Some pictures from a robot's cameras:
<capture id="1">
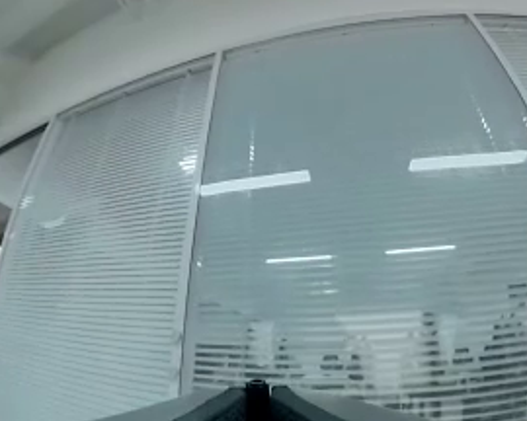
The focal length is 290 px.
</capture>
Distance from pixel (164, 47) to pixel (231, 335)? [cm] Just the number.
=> 140.1
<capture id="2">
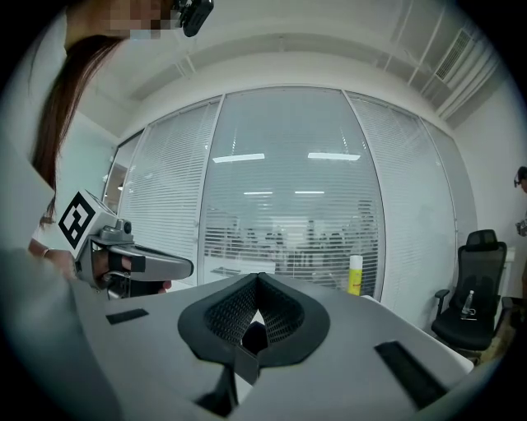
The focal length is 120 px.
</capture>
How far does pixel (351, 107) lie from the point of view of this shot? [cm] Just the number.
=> 68.1
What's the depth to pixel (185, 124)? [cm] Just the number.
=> 88.8
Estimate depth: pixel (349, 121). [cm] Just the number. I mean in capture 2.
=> 66.7
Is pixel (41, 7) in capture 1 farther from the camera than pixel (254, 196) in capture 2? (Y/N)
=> Y
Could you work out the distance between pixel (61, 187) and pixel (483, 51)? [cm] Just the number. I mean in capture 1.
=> 178.6
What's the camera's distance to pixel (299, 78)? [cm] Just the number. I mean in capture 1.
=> 102.9
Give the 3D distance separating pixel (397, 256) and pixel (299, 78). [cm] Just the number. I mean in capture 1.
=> 71.9
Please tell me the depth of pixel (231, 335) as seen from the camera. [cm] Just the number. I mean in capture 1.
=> 69.0
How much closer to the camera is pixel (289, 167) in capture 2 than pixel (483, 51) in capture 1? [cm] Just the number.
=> 19.2
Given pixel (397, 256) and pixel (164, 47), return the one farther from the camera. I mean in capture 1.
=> pixel (164, 47)
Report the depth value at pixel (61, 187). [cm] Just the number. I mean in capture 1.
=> 118.6
